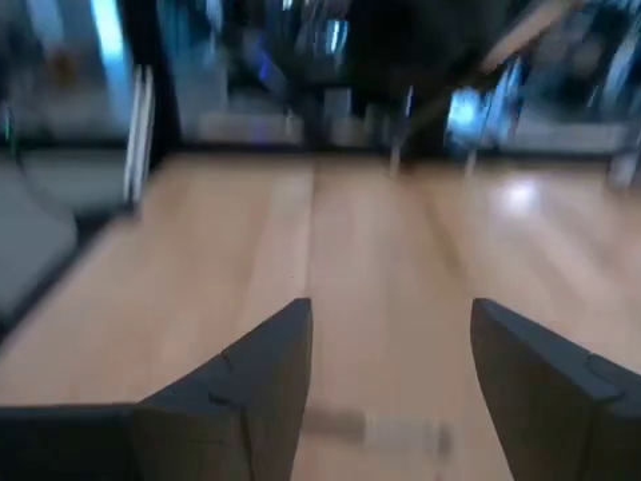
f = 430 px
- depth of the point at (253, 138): 61.8 centimetres
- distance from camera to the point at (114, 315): 32.1 centimetres
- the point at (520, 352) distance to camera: 7.8 centimetres
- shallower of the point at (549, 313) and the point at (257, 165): the point at (549, 313)
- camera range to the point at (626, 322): 31.0 centimetres
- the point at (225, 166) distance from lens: 57.5 centimetres
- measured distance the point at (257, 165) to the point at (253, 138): 5.9 centimetres
